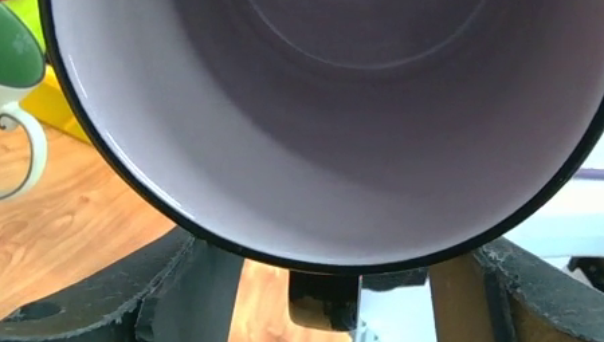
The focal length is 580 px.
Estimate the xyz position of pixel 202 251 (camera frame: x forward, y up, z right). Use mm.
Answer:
(104, -14, -17)

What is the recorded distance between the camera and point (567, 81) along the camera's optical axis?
0.08m

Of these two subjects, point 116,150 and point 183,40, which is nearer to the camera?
point 116,150

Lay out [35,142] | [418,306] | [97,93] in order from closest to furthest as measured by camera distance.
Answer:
[97,93] → [35,142] → [418,306]

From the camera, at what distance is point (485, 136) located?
100 millimetres

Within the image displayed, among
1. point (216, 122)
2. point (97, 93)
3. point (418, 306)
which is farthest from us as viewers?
point (418, 306)

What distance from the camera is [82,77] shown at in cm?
8.6

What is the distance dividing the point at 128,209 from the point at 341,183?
1.741ft

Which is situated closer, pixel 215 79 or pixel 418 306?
pixel 215 79

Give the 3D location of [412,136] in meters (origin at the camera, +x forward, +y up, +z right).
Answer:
(0.114, 0.007, 0.022)

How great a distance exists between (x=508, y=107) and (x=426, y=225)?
1.02 inches

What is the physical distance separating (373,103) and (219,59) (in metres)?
0.03

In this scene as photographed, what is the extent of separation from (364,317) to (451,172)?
856mm

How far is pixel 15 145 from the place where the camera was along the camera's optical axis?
52.7 centimetres

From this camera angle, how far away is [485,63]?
11.3 cm

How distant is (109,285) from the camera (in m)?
0.09

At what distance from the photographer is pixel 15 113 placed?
1.315 feet

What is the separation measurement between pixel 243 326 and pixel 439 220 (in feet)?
1.91

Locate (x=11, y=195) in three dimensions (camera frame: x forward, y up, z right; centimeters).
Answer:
(41.2, -1.6, -19.9)

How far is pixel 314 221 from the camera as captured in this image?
9.9cm

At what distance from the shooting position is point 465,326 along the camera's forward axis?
9.9 centimetres

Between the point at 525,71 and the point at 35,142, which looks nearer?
the point at 525,71

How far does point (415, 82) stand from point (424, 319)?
2.750ft
